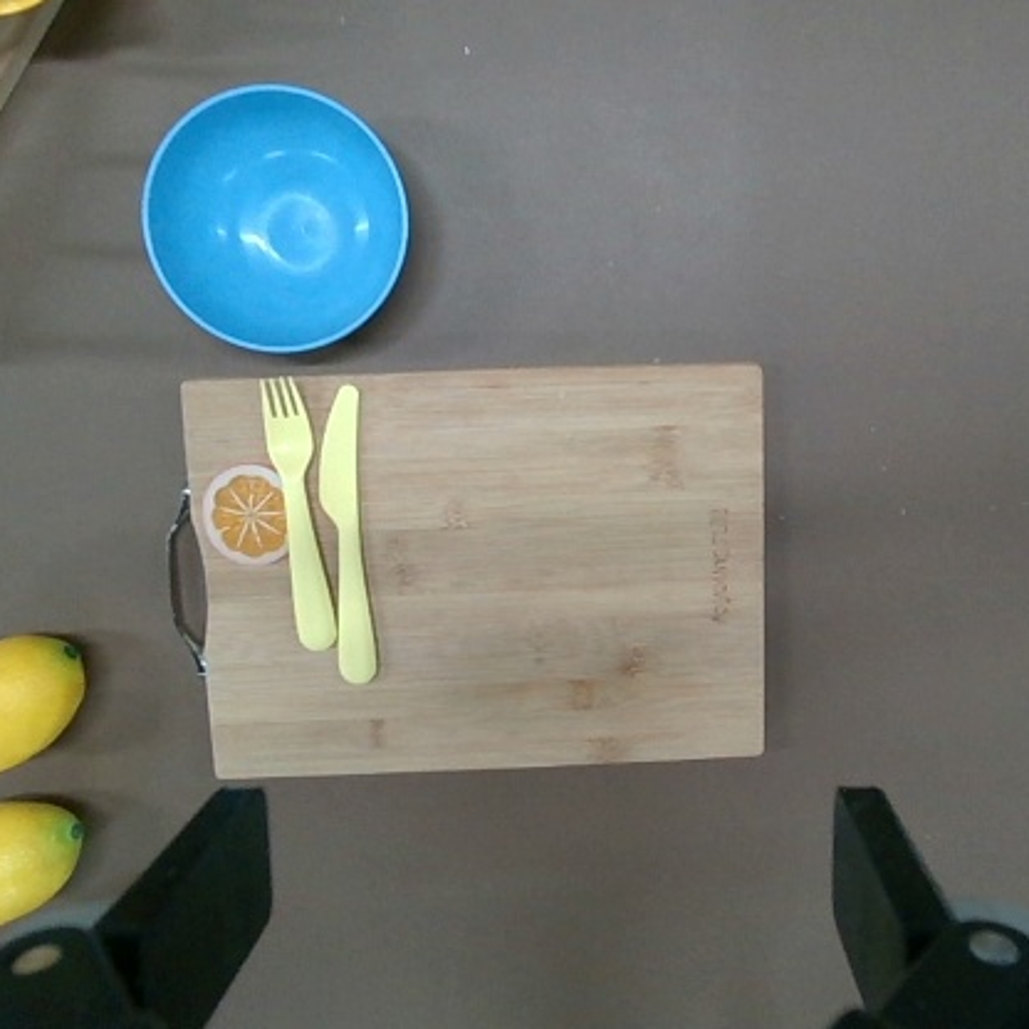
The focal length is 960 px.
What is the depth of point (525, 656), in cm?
56.3
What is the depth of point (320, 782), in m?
0.578
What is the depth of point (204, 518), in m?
0.542
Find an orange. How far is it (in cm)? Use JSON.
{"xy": [246, 510], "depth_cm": 54.1}
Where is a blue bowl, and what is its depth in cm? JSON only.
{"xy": [273, 194], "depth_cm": 52.2}
